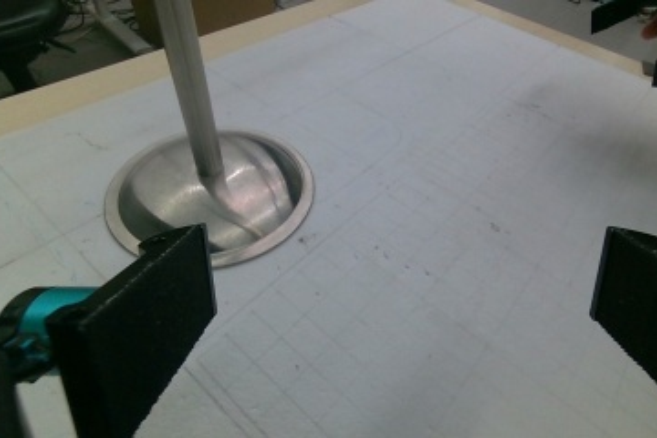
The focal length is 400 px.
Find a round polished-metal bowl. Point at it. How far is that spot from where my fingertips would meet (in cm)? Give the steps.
Where the fingertips would meet: pixel (397, 245), depth ~ 11.4 cm
Round polished-metal bowl: pixel (250, 205), depth ~ 28.4 cm
Forward = object depth - fingertip depth = 28.4 - 11.4 = 17.0 cm
Right of the fingertips ~ -9.0 cm
Down from the fingertips ~ -1.7 cm
Distance = sqrt(forward**2 + right**2 + down**2) = sqrt(17.0**2 + (-9.0)**2 + (-1.7)**2) = 19.3 cm
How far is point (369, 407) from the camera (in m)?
0.21
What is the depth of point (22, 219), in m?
0.26
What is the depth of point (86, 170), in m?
0.30
